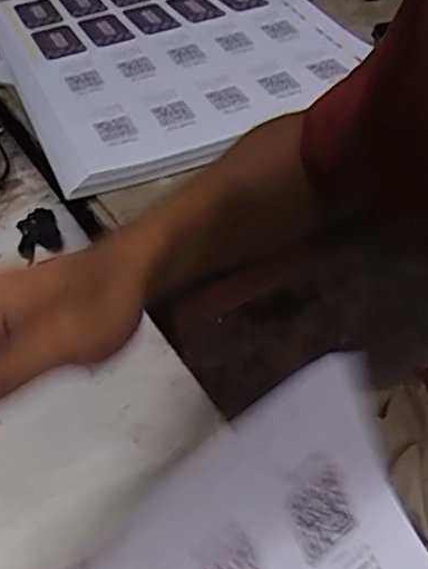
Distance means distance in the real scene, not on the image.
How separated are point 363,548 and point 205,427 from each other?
7.60 inches

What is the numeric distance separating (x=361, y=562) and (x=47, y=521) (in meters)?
0.228

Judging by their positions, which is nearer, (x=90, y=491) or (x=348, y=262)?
(x=90, y=491)

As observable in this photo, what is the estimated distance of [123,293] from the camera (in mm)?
284

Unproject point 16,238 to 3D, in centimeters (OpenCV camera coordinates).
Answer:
(-19.8, -4.6, 64.2)

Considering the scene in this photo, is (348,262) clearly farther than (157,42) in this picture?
Yes

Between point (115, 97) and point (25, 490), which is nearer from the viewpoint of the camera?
point (25, 490)

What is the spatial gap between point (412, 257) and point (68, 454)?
1.209m

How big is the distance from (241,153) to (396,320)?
114.5cm

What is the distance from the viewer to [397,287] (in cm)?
150.0

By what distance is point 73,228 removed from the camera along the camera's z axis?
2.122 feet

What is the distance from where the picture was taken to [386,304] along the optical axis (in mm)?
1487

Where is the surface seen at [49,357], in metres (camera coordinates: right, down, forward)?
(-0.067, 0.030, 0.264)

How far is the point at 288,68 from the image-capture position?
2.087 feet

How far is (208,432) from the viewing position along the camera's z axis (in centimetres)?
47.2

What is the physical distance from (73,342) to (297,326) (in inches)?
46.60

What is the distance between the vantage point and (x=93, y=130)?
56.5 centimetres

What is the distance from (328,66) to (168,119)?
0.586 feet

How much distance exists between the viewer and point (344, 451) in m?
0.307

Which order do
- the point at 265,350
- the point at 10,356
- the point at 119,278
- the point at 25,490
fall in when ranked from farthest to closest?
the point at 265,350, the point at 25,490, the point at 119,278, the point at 10,356

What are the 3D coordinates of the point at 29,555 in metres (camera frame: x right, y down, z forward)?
(-0.119, 0.175, 0.418)

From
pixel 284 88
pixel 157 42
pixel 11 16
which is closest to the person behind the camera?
pixel 284 88

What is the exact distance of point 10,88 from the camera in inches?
28.26
